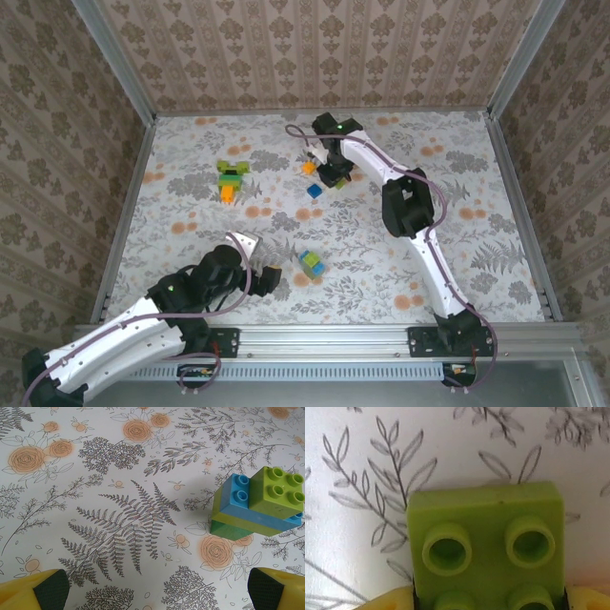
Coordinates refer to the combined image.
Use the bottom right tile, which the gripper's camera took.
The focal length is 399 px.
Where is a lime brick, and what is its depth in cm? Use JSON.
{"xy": [486, 559], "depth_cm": 8.2}
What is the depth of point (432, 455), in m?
0.084
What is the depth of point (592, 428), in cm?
8.5
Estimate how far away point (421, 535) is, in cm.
8.0
